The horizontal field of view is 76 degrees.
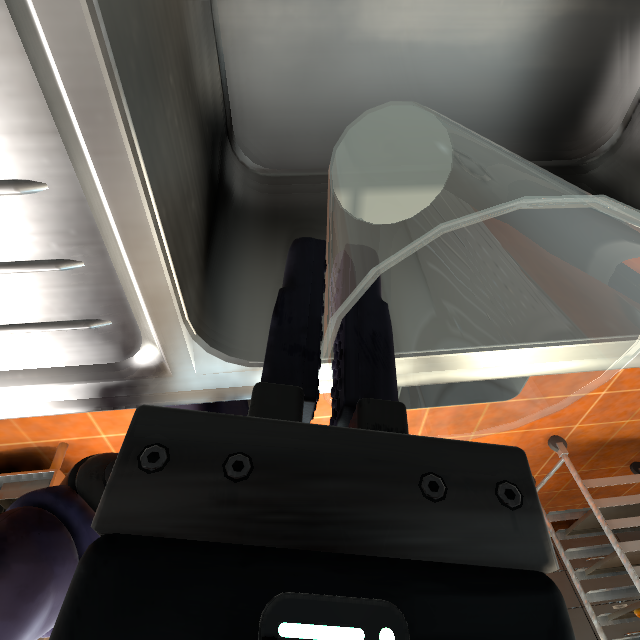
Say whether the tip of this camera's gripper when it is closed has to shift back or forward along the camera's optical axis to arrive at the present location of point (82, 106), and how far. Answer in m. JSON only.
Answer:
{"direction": "forward", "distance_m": 0.039}

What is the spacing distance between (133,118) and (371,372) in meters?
0.16

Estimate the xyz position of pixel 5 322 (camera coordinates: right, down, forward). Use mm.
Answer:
(-190, 2, 248)

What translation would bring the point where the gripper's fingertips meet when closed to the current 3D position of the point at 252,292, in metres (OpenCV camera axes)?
(-0.060, -0.004, 0.212)

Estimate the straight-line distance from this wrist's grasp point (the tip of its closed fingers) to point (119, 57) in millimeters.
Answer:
127

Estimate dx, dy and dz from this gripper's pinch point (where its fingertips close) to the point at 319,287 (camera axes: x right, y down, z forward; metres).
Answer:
(-0.004, 0.010, -0.021)

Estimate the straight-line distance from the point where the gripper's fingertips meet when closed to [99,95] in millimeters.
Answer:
123

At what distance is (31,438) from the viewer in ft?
6.03

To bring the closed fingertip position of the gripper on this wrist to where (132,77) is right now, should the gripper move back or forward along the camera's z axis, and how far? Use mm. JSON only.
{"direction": "forward", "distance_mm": 50}

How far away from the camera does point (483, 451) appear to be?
0.07 m

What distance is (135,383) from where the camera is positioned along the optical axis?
29.0 centimetres

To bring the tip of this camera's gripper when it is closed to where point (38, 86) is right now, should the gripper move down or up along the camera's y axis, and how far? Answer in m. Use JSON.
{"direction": "up", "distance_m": 0.076}

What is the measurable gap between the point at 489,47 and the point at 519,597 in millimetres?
502

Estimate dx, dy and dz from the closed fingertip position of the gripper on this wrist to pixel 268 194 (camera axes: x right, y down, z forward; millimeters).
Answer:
(-61, -120, 325)

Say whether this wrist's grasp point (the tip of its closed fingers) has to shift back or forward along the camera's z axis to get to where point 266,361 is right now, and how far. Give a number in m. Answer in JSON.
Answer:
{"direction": "back", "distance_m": 0.039}

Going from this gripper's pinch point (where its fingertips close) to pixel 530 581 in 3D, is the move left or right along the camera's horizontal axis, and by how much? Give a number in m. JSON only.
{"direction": "right", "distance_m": 0.027}

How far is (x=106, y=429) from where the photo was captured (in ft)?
6.08

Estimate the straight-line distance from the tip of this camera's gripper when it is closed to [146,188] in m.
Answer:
0.12

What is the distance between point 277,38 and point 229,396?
34.0 centimetres

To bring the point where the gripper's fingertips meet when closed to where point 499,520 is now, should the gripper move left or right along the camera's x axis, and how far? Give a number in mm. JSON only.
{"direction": "right", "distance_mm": 25}
